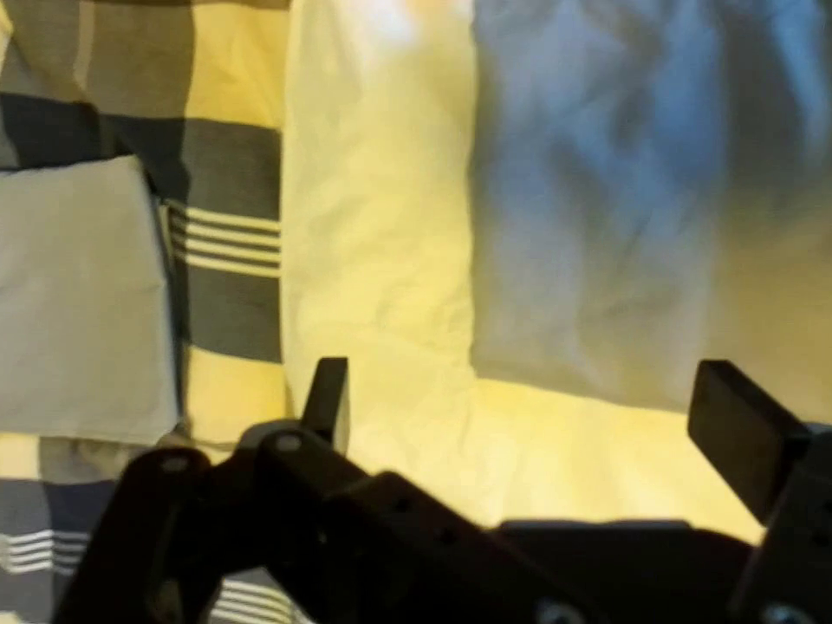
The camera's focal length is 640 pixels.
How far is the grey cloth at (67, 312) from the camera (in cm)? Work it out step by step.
True span ≈ 20.0 cm
Edges: (48, 169), (85, 438)
Apparent span = √((85 - 48)² + (438 - 169)²) = 272 px
Depth = focal length · true span / apparent span = 640 · 20.0 / 272 = 47.1 cm
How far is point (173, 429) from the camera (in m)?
0.484
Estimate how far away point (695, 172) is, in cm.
25.9
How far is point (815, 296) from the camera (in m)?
0.257
